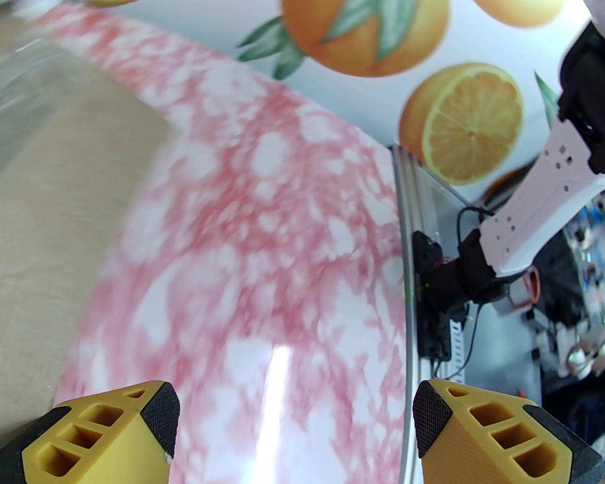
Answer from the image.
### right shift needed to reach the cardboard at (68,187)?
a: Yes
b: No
b

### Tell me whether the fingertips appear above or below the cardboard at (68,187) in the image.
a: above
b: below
b

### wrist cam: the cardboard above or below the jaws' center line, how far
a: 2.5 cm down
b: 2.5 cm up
b

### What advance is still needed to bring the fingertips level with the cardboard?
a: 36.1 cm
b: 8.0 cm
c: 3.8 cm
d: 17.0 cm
d

